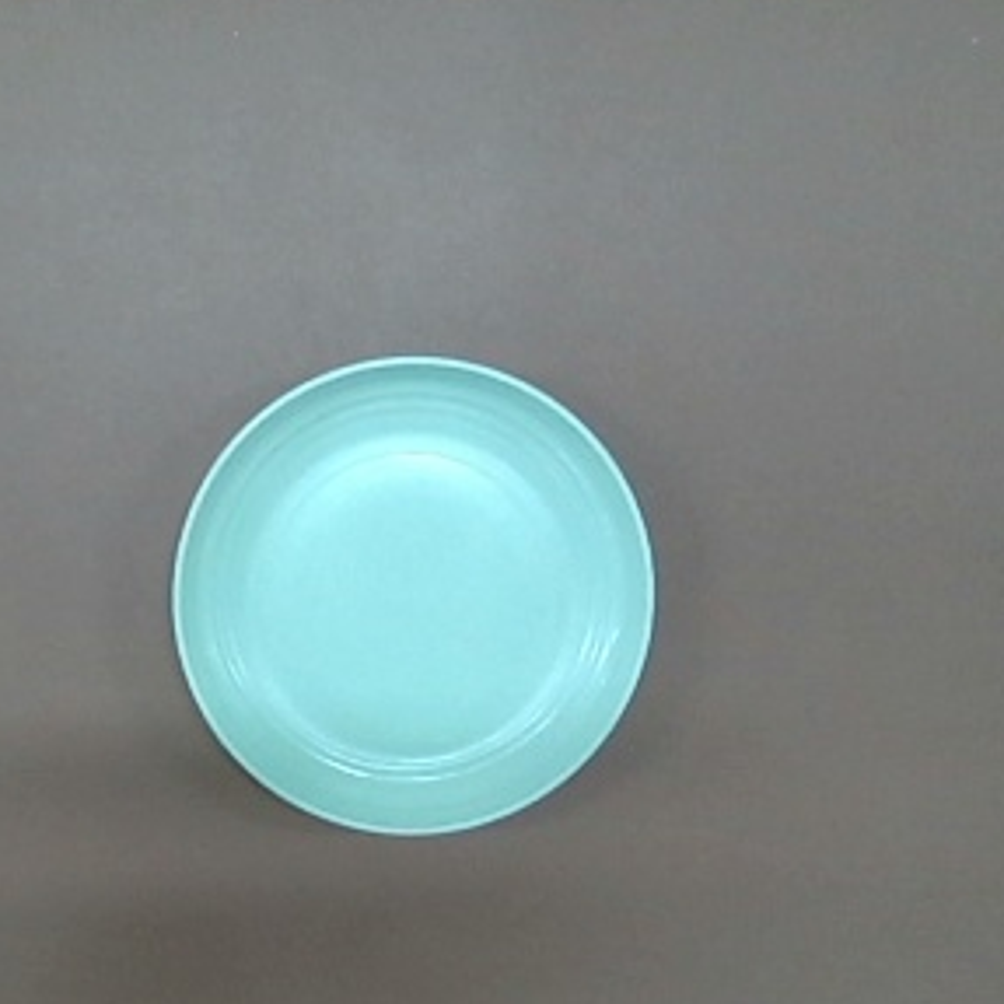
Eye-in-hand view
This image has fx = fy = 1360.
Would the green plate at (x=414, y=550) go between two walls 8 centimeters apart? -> no
